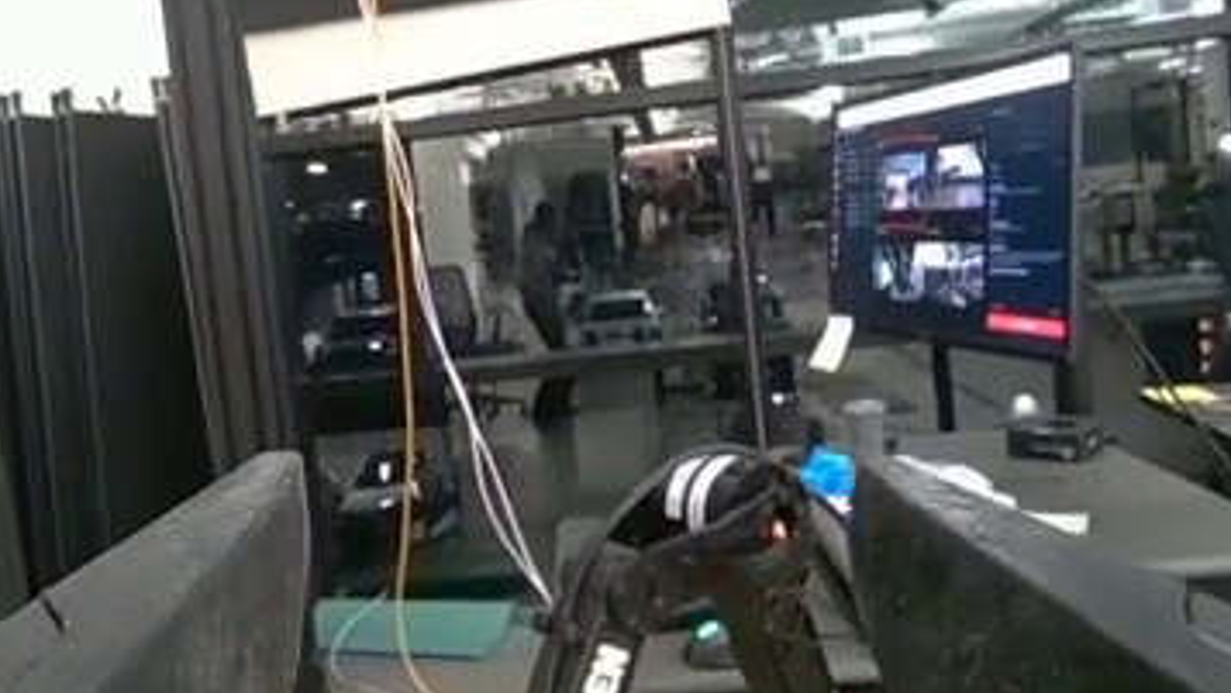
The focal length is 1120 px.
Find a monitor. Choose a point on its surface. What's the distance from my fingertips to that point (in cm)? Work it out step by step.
Where the fingertips would meet: at (599, 492), depth: about 10.9 cm
Monitor: at (956, 205), depth: about 128.1 cm
Forward = object depth - fingertip depth = 128.1 - 10.9 = 117.2 cm
Right of the fingertips: about 52.6 cm
Down from the fingertips: about -13.1 cm
Straight-line distance = sqrt(forward^2 + right^2 + down^2) = sqrt(117.2^2 + 52.6^2 + (-13.1)^2) = 129.1 cm
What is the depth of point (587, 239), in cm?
363.5
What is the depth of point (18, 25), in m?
2.796
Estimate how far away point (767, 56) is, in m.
3.440
